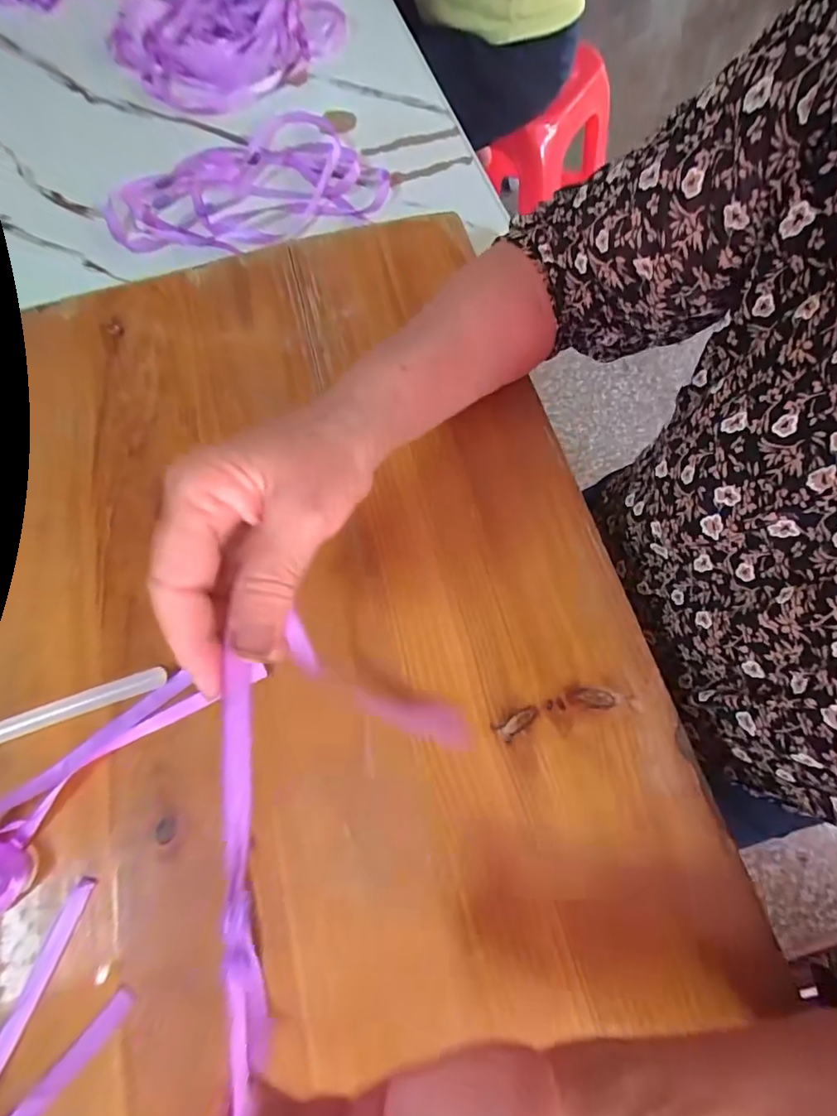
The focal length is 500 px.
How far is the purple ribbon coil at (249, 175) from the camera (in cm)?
49.0
